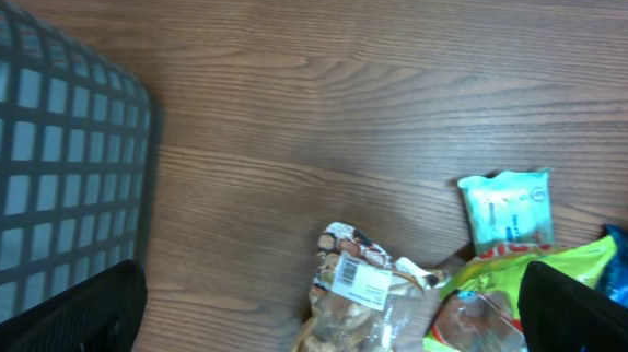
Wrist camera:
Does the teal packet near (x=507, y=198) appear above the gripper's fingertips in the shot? yes
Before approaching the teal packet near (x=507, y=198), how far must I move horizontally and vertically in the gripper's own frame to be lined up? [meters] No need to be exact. 0.17 m right; 0.11 m down
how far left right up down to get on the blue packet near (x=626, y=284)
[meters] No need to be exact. 0.26 m right; 0.17 m down
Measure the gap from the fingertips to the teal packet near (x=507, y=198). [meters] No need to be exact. 0.29 m
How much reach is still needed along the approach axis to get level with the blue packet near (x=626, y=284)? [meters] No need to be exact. 0.16 m
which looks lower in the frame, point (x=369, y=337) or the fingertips point (x=369, y=337)
